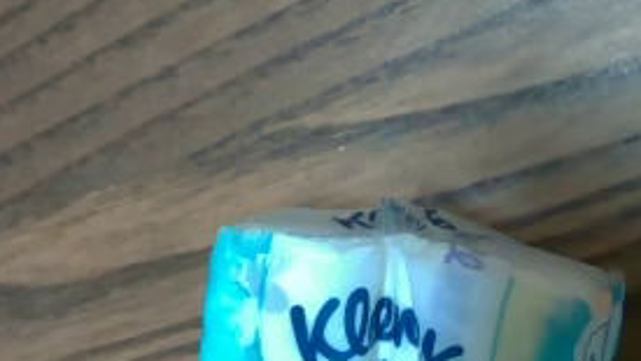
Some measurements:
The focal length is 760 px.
Looking at the point at x=85, y=331 and the point at x=567, y=329, the camera sits closer to the point at x=567, y=329.
Of the point at x=630, y=220 and the point at x=145, y=194, nearest the camera position is the point at x=630, y=220.
The distance between the lens and the point at x=336, y=178 is 4.4 inches.
The estimated depth of the point at x=87, y=68 from the camera is 5.0 inches.
Measured from the camera, the point at x=409, y=306 is 3.2 inches away.
